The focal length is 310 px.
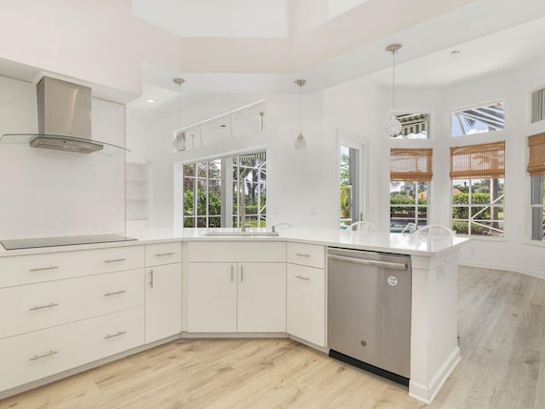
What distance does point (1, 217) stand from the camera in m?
2.23

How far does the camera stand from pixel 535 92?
513 centimetres

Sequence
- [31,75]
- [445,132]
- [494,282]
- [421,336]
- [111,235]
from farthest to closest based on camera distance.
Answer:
[445,132], [494,282], [111,235], [31,75], [421,336]

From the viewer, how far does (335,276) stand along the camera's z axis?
7.32 ft

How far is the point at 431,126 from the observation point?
20.5 feet

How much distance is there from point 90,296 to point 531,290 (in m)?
5.27

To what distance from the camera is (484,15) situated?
6.52 feet

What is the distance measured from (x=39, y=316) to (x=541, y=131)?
682cm

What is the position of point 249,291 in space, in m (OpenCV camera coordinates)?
(-0.19, 0.73, 2.59)

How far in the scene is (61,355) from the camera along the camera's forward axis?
2.01 meters

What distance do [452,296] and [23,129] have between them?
339 centimetres

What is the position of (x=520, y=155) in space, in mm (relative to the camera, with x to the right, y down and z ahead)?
(4354, -852, 5286)

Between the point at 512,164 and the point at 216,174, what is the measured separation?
5.52m

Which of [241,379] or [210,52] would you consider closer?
[241,379]

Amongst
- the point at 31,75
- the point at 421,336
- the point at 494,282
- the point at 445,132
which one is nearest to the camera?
the point at 421,336

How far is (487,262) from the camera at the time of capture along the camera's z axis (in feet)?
18.8

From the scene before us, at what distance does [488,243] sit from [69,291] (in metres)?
6.55

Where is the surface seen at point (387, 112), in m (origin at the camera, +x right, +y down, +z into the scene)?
(2.33, -1.85, 6.17)

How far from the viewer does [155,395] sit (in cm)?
189

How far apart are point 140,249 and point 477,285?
4.59 meters

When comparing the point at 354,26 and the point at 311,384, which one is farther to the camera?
the point at 354,26

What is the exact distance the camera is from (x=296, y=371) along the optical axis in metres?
2.14
